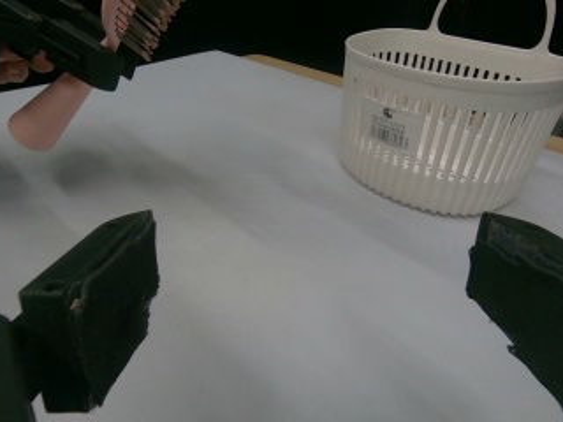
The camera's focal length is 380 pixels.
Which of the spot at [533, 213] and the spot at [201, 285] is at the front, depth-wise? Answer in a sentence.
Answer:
The spot at [201, 285] is in front.
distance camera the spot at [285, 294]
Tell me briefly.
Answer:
21.8 cm from the camera.
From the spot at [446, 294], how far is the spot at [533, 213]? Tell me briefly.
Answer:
roughly 12.6 cm
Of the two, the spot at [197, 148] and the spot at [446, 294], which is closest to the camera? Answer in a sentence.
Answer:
Pretty sure it's the spot at [446, 294].
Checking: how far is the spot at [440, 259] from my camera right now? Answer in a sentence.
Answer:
I'd estimate 24.5 cm.
